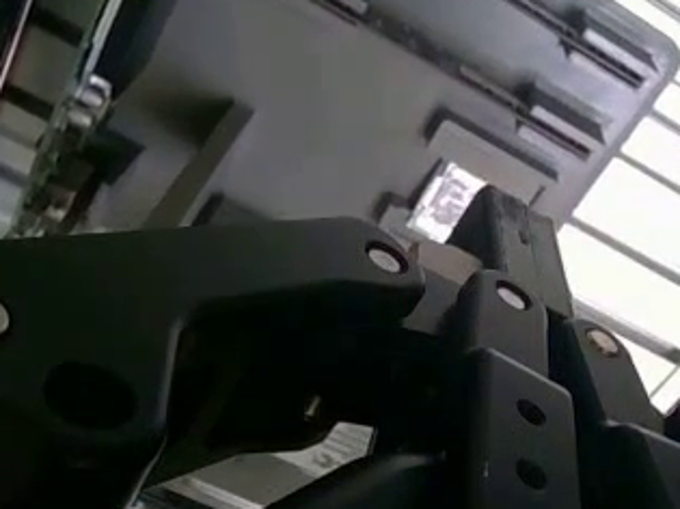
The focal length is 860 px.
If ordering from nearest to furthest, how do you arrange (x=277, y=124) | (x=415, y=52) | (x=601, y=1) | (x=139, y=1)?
(x=139, y=1)
(x=601, y=1)
(x=415, y=52)
(x=277, y=124)

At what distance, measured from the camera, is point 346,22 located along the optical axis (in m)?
0.347

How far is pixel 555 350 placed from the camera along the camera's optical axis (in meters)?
0.118

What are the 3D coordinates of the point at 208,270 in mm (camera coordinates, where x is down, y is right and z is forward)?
(2, -14, 95)

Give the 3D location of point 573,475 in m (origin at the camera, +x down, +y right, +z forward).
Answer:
(0.022, 0.023, 0.082)

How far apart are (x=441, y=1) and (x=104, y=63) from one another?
129 mm

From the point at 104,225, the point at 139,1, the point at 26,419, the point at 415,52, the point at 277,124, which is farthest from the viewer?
the point at 104,225

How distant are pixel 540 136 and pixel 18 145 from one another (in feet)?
0.768

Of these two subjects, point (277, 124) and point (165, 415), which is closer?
point (165, 415)

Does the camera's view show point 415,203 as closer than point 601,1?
No

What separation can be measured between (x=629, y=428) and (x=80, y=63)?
0.802ft

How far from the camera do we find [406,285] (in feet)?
0.359

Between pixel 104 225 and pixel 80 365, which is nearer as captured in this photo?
pixel 80 365

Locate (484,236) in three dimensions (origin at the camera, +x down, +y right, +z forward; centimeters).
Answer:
(-0.3, 2.5, 14.3)

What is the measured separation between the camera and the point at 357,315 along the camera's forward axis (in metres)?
0.106

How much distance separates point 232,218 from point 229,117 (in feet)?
0.168

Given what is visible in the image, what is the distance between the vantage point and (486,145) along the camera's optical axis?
35.7 centimetres

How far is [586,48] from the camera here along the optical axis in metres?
0.332

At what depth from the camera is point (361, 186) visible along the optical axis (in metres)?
0.384

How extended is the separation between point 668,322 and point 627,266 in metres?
0.041

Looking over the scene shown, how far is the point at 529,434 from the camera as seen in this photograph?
85 mm

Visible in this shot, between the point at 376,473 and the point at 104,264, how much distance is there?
0.113 ft

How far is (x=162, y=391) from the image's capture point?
7.7 cm
